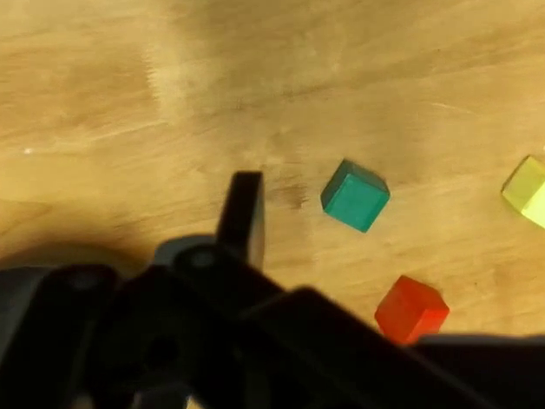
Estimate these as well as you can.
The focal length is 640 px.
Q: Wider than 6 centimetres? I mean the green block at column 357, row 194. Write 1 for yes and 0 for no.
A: 0
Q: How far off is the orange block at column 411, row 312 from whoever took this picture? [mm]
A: 449 millimetres
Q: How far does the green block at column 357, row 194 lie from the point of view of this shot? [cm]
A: 41.8 centimetres
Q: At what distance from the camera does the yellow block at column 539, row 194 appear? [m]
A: 0.428 metres
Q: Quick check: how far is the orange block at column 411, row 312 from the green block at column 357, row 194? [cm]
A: 9.9 centimetres
